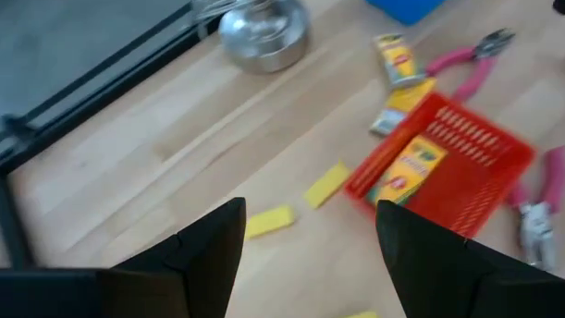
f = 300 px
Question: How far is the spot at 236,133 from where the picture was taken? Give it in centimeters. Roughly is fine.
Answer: ~40 centimeters.

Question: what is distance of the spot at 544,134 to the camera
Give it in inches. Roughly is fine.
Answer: ~14 inches.

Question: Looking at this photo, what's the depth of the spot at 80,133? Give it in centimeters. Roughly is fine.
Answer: ~44 centimeters.

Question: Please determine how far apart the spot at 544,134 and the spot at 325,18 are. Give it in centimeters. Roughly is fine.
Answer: ~33 centimeters.

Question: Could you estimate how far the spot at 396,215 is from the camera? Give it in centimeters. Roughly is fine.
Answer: ~9 centimeters.

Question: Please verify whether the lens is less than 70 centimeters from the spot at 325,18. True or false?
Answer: True.

